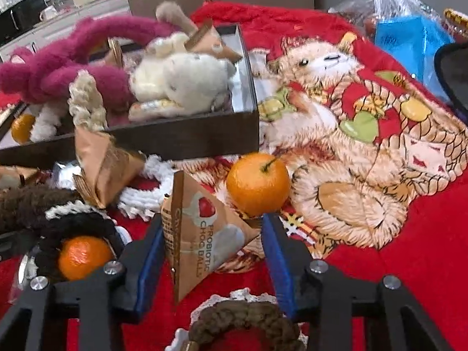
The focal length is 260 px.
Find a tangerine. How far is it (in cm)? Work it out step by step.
Location: (258, 180)
Opposite edges: (228, 191), (289, 175)
Apparent span = √((289 − 228)² + (191 − 175)²) = 63 px
Actual span ≈ 3.8 cm
Depth = focal length × actual span / apparent span = 260 × 3.8 / 63 = 15.7 cm
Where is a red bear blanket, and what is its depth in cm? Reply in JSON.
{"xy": [397, 189], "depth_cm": 14.5}
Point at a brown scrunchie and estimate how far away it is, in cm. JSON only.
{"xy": [219, 319], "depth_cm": 10.2}
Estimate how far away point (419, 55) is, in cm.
20.5
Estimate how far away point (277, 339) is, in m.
0.090
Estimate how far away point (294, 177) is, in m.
0.168
